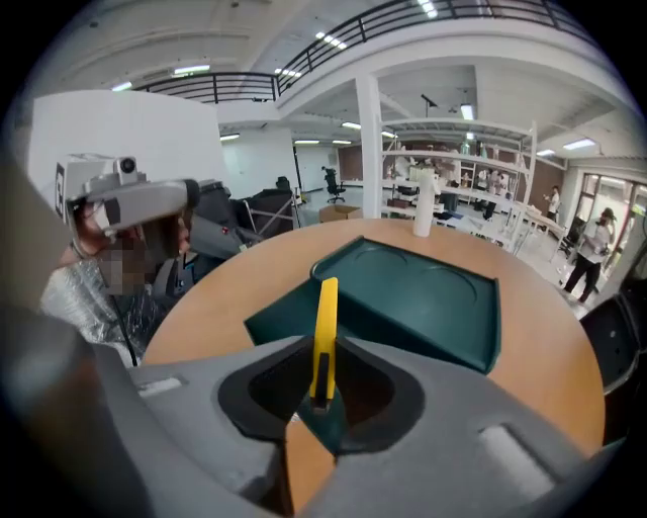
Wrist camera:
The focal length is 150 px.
Locate any box and estimate the distance from the camera (centimetres). (414, 293), 17cm
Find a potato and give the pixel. I can't tell, because I don't see any potato.
Guess how far the spot at (341, 280) is from the lens. Give it in centimetres. Round it. Tell me briefly. Looks like 21cm.
